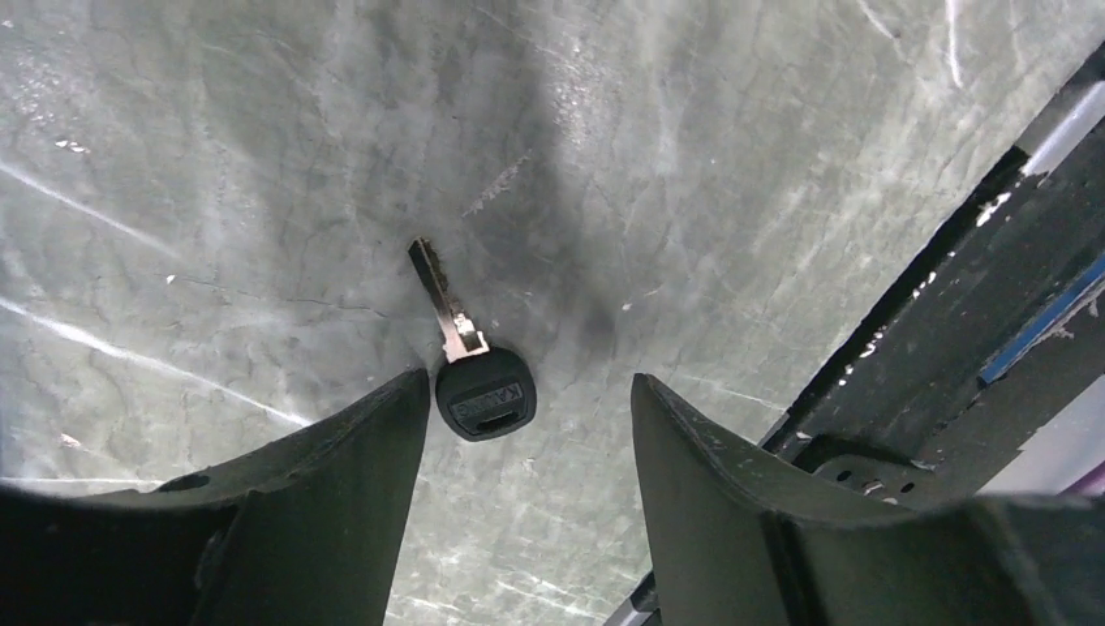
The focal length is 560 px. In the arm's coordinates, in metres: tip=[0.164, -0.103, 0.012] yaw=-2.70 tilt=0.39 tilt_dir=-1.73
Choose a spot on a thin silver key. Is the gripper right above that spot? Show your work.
Thin silver key: pixel (465, 344)
Going straight down, the gripper lands at: (525, 374)
Error right in the picture ≈ -0.015 m
Error up in the picture ≈ 0.010 m
Picture right, in the arm's axes = (cos(yaw), sin(yaw)) = (cos(-2.70), sin(-2.70)) = (-0.904, -0.427)
Picture up, in the arm's axes = (-sin(yaw), cos(yaw)) = (0.427, -0.904)
Move = error right × picture right + error up × picture up = -0.015 × (-0.904, -0.427) + 0.010 × (0.427, -0.904) = (0.018, -0.003) m
Target = tip + move = (0.164, -0.103) + (0.018, -0.003) = (0.182, -0.106) m
Distance to move = √(0.018² + (-0.003)²) = 0.018 m
Lined up (within 0.02 m)? 0.018 < 0.02, so yes
